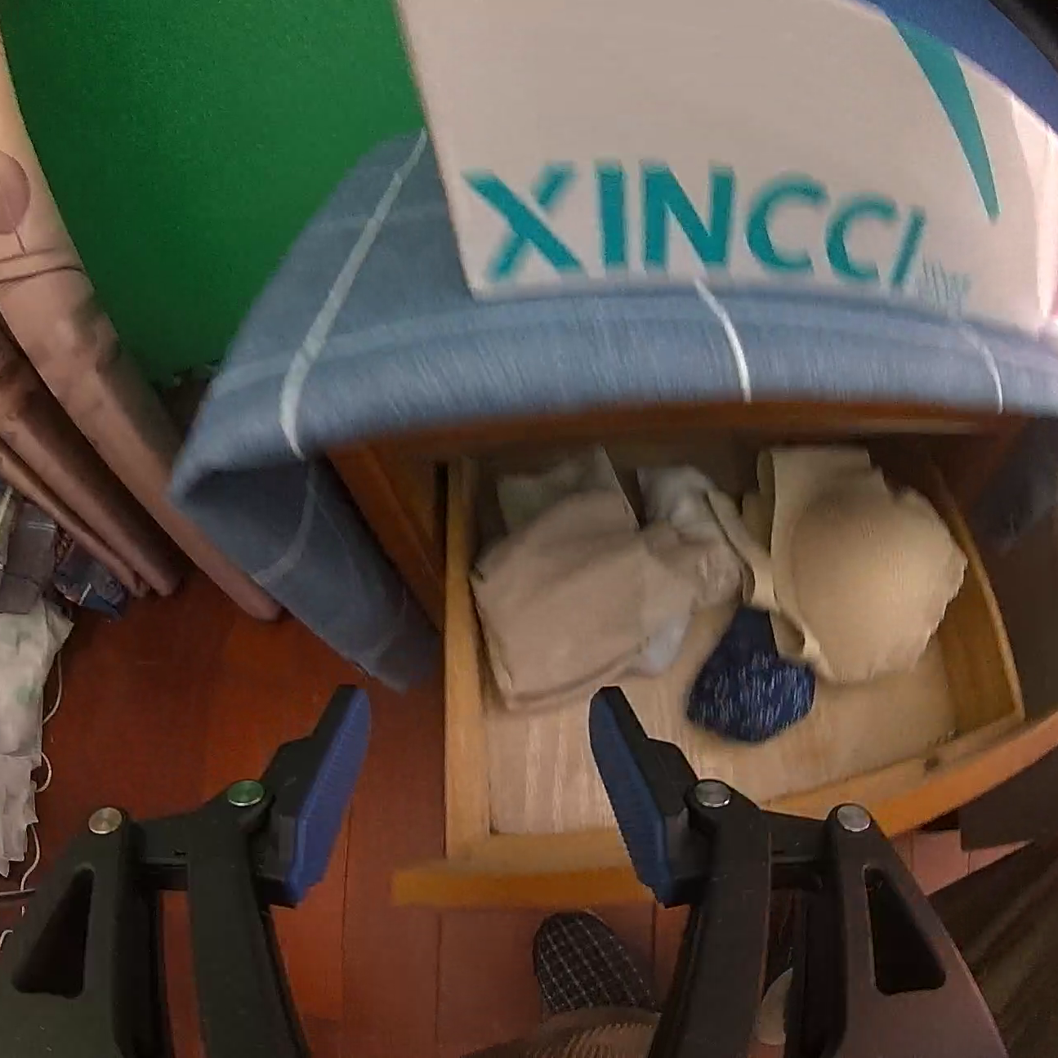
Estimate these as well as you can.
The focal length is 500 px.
Prompt: Is the beige garment at 574,595 more than 200 millimeters in width?
[1] Yes
[2] No
Response: 2

Prompt: please estimate depth for the beige garment at 574,595
[1] 150 millimeters
[2] 255 millimeters
Response: 2

